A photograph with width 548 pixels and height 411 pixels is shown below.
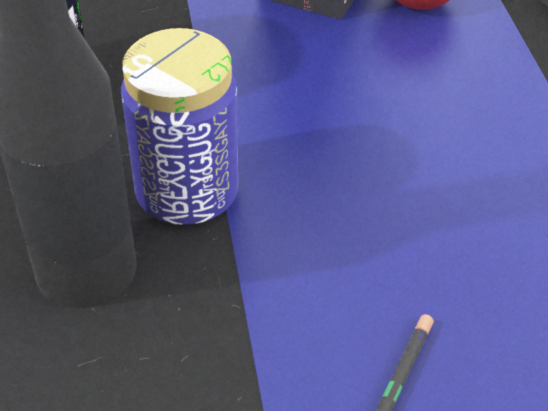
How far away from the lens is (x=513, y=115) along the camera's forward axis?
26.18 inches

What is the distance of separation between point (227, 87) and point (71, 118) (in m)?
0.113

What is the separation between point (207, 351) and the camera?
528 mm

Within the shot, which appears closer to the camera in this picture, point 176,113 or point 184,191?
point 176,113

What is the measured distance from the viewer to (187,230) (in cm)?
58.8

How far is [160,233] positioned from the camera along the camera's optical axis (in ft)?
1.925

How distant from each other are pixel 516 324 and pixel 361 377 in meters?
0.097

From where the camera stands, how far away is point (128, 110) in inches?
21.06

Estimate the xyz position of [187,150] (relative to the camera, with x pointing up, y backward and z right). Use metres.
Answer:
(0.031, -0.538, -0.049)

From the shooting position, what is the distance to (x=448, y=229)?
59.1 centimetres

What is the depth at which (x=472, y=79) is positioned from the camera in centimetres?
69.1

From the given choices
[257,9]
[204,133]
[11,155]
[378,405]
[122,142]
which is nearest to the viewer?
[11,155]

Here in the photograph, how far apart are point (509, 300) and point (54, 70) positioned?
0.290m

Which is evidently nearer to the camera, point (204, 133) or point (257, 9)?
point (204, 133)

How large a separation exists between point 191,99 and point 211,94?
0.012 meters

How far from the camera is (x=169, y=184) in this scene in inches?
21.99

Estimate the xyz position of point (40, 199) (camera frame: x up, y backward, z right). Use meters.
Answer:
(0.003, -0.481, -0.118)
